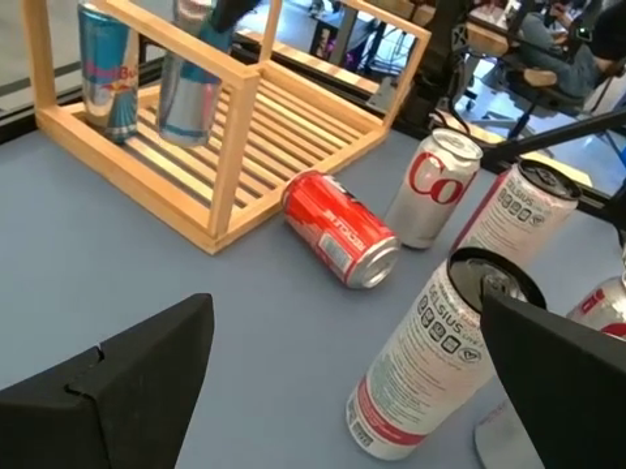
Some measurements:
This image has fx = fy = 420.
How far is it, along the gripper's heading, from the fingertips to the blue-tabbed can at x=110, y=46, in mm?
approximately 309 mm
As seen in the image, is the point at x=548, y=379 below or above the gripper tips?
below
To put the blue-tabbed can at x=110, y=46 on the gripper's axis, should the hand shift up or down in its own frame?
up
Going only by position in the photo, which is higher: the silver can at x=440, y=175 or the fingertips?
the silver can at x=440, y=175
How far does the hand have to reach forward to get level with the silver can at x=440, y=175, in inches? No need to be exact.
approximately 12 in
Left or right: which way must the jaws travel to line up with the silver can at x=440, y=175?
right
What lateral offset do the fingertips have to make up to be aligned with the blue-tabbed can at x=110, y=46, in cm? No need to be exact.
left: 19 cm
